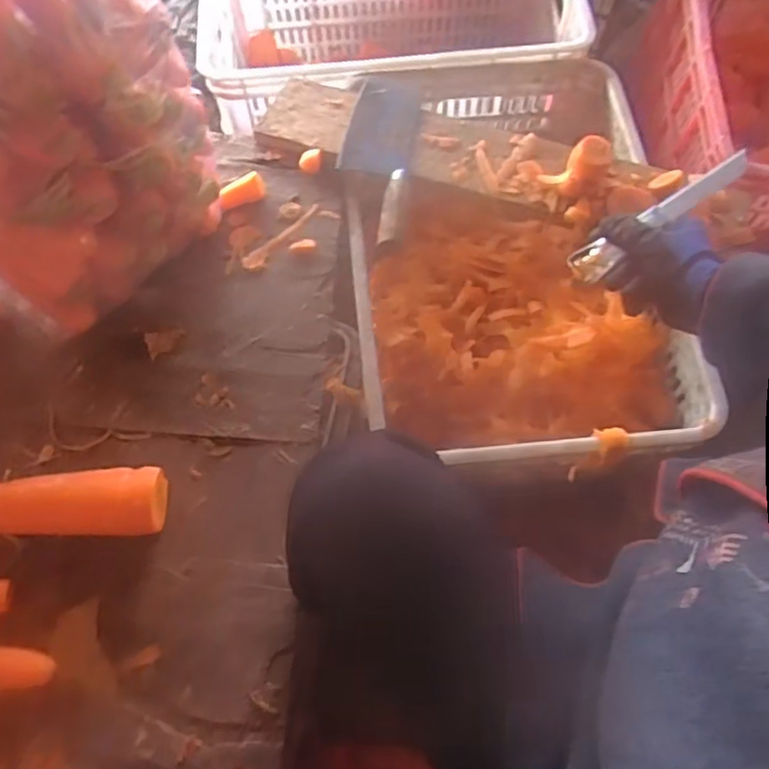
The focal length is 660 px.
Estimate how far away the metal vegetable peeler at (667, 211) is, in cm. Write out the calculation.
Edge pixels: (572, 275), (745, 169)
Actual span ≈ 18.6 cm
Apparent span = √((745 − 572)² + (275 − 169)²) = 203 px
Distance = focal length × actual span / apparent span = 660 × 18.6 / 203 = 60.5 cm
